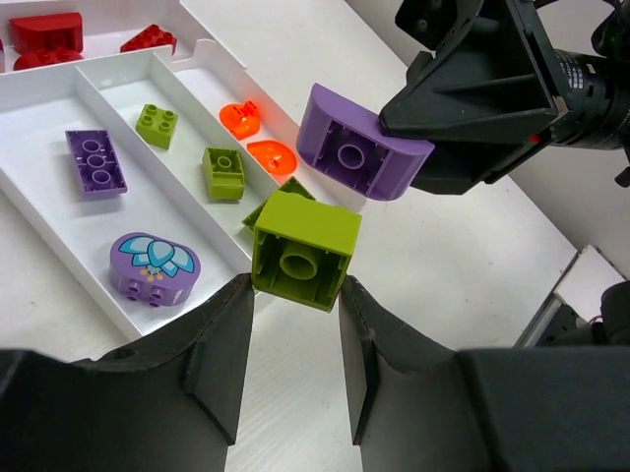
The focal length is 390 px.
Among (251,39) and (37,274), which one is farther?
(251,39)

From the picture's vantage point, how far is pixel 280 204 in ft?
0.425

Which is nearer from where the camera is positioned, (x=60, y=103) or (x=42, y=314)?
(x=42, y=314)

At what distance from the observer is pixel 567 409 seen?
31mm

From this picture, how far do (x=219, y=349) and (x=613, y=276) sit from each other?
747 mm

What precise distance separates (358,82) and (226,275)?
423 millimetres

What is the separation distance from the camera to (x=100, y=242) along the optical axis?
0.299 metres

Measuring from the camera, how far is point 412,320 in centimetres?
40.0

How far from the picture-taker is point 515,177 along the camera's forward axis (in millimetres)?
696

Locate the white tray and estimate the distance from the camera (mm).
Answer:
(74, 212), 302 mm

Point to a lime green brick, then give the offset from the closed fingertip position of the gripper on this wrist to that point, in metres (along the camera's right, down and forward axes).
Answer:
(299, 251), offset (0.000, -0.013, -0.019)

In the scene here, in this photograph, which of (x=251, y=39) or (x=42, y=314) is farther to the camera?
(x=251, y=39)

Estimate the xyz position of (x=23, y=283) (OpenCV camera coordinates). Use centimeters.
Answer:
(-20.4, 2.9, 26.4)

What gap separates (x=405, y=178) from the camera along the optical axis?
0.591 ft

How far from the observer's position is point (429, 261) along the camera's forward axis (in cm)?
45.9

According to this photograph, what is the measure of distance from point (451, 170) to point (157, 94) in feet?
1.064

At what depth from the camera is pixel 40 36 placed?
349mm

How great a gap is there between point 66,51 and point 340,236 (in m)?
0.380

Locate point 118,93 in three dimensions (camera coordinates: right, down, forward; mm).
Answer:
(-198, -148, 381)
